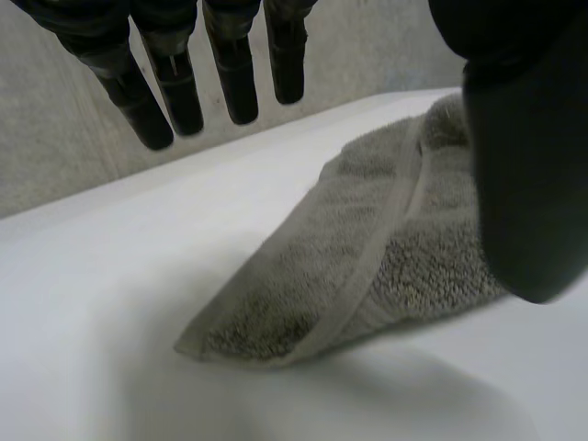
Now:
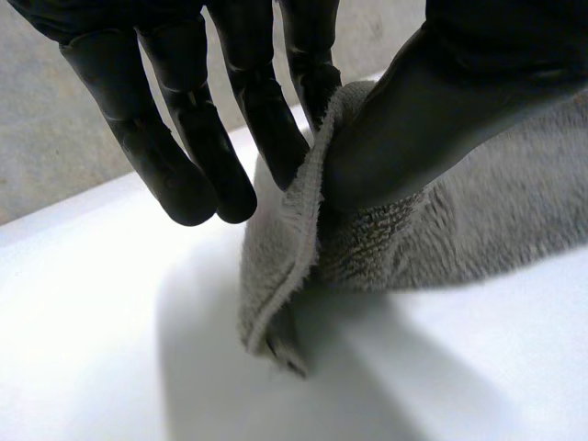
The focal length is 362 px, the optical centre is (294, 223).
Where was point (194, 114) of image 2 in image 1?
moved
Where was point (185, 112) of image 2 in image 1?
moved
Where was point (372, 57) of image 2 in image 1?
[214, 129]
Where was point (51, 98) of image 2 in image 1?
out of view
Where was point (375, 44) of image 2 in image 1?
[216, 117]
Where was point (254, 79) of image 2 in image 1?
moved
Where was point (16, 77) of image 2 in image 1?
out of view
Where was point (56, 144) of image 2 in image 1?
out of view
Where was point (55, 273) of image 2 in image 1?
out of view
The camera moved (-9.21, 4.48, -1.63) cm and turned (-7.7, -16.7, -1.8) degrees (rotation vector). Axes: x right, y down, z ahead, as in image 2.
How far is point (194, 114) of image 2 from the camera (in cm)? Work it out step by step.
In image 1: it moved, so can't triangulate
Depth by eye ~ 13.9 cm
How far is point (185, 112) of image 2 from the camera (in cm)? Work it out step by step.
In image 1: it moved, so can't triangulate
Depth by eye ~ 13.9 cm
